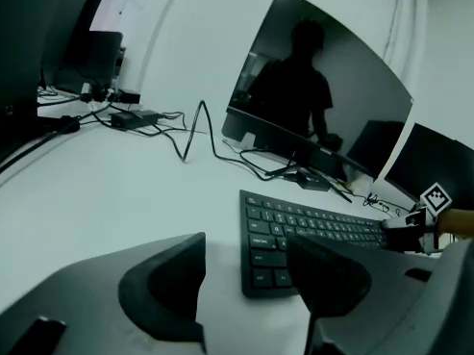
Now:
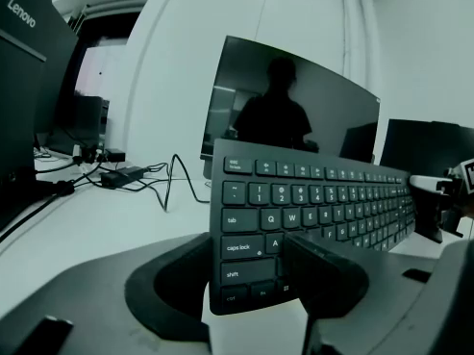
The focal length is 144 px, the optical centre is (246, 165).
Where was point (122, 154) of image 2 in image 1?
[137, 96]
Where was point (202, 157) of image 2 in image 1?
[228, 110]
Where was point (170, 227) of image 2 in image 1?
[186, 179]
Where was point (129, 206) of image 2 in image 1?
[140, 151]
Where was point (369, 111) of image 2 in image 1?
[400, 109]
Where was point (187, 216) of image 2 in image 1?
[205, 171]
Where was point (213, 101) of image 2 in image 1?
[252, 53]
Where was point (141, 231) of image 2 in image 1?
[156, 179]
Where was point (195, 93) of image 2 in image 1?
[226, 44]
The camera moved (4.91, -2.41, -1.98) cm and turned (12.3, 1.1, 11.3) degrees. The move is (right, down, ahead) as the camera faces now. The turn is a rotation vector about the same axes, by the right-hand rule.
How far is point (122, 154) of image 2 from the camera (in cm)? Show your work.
In image 1: (137, 96)
Lens distortion: too large to triangulate
Depth by eye ≈ 40.0 cm
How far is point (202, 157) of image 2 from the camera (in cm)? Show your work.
In image 1: (228, 110)
Lens distortion: small
With the camera's turn undone = (228, 110) rotated by (-12.3, -1.1, -11.3) degrees = (219, 147)
Disparity in x = 219 − 202 = 17 px
Pixels from centre = 219 − 246 = -27 px
Depth = (focal length × move right − pixels from centre × move ahead) / disparity = (144 × 4.91 − (-27) × (-1.98)) / 17 = (707.04 − 53.46) / 17 = 653.58 / 17 = 38.4 cm
